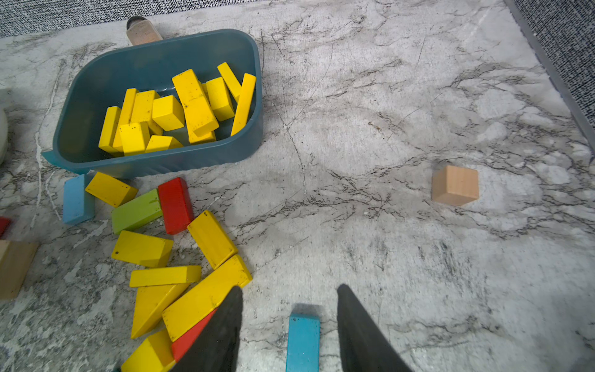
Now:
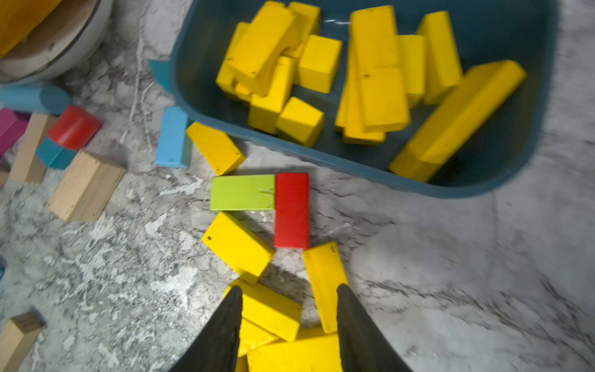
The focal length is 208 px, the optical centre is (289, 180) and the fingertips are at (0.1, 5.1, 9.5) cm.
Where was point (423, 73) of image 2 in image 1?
[226, 94]
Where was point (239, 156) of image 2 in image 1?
[129, 188]
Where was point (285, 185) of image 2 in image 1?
[165, 190]
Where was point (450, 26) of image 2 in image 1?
[229, 68]
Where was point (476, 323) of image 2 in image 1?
[307, 214]
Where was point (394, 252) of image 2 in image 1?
[250, 200]
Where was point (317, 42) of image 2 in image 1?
[159, 101]
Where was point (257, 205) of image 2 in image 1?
[149, 212]
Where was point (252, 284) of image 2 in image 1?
[156, 266]
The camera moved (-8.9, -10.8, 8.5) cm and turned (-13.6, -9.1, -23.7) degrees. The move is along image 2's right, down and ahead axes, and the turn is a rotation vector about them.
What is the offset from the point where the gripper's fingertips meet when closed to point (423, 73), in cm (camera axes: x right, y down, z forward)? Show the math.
In image 1: (226, 94)
Lens distortion: small
With the camera's turn undone = (226, 94) rotated by (13.6, 9.1, 23.7) degrees = (308, 18)
Shift in x = 308 - 423 = -115 px
Pixels from centre = 308 - 289 = 19 px
Depth = (focal length * move right - pixels from centre * move ahead) / shift = (208 * (-8.9) - 19 * 8.5) / (-115) = (-1851.2 - 161.5) / (-115) = -2012.7 / (-115) = 17.5 cm
Right of the camera: about 11.3 cm
Down from the camera: about -8.4 cm
Offset = (right, down, depth) - fingertips = (11.3, -8.4, 17.5) - (0.1, 5.1, 9.5) = (11.2, -13.5, 8.0) cm
Between the fingers? no
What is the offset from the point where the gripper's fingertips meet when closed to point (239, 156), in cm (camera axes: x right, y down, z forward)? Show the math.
In image 1: (129, 188)
Lens distortion: small
With the camera's turn undone = (129, 188) rotated by (13.6, 9.1, 23.7) degrees = (188, 85)
Shift in y = 85 - 156 = -71 px
Pixels from centre = 85 - 180 = -95 px
Depth = (focal length * move down - pixels from centre * move ahead) / shift = (208 * (-10.8) - (-95) * 8.5) / (-71) = (-2246.4 - (-807.5)) / (-71) = -1438.9 / (-71) = 20.3 cm
Right of the camera = (x - centre x) * depth / focal length = (239 - 289) * 20.3 / 208 = -4.9 cm
Down from the camera = (y - centre y) * depth / focal length = (156 - 180) * 20.3 / 208 = -2.3 cm
Offset = (right, down, depth) - fingertips = (-4.9, -2.3, 20.3) - (0.1, 5.1, 9.5) = (-5.0, -7.4, 10.8) cm
Between the fingers? no
